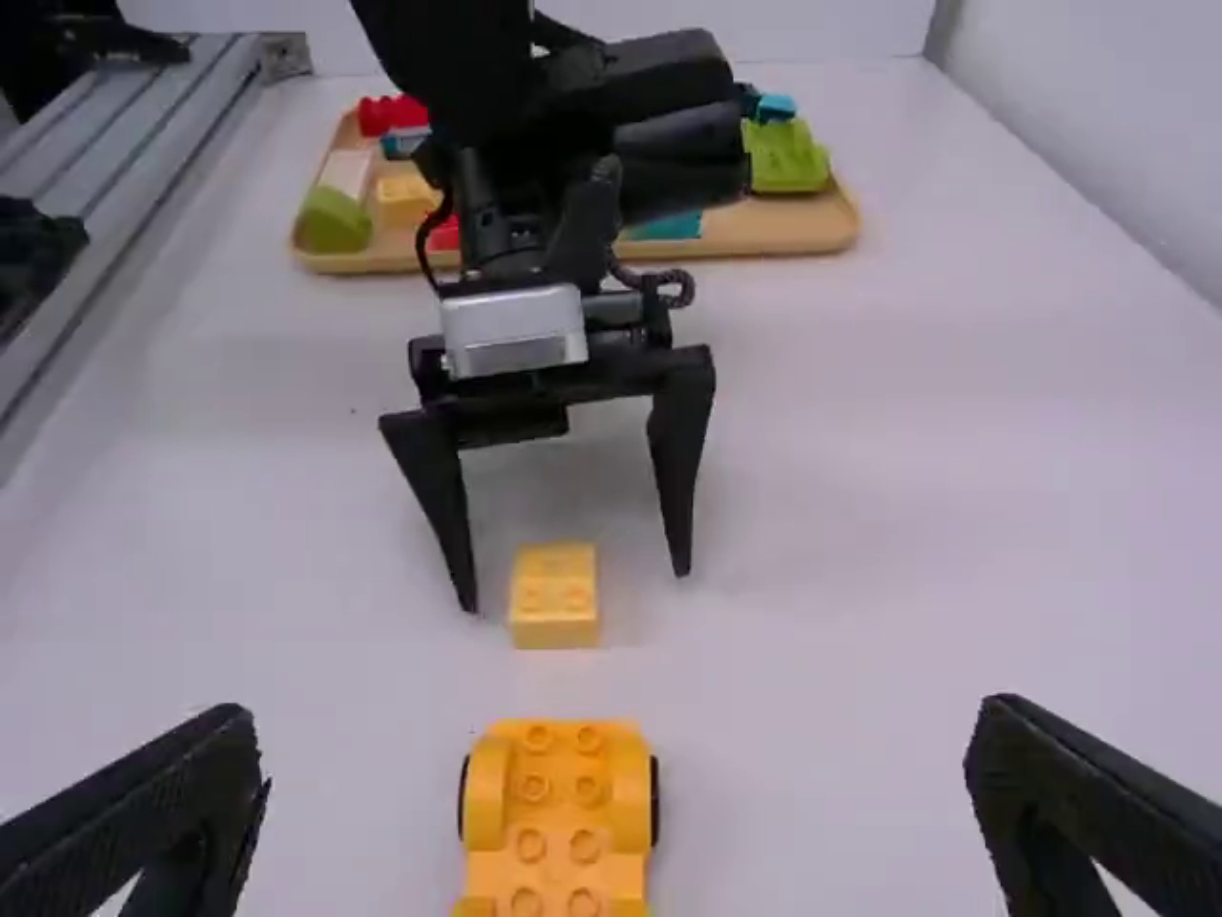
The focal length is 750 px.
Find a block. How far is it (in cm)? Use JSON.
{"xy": [554, 591], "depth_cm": 28.1}
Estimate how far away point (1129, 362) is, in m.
0.414
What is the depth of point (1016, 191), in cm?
55.9
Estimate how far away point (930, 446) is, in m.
0.365
